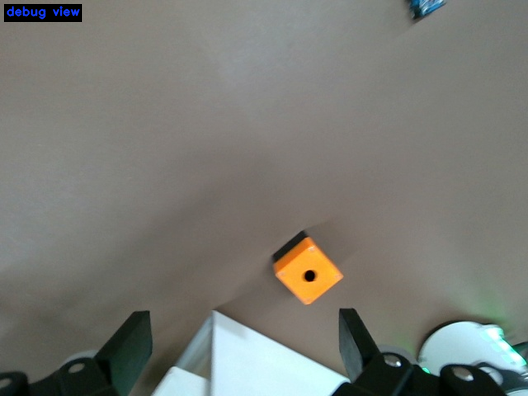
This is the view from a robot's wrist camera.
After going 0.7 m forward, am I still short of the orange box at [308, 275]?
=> No
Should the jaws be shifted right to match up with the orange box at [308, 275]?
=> Yes
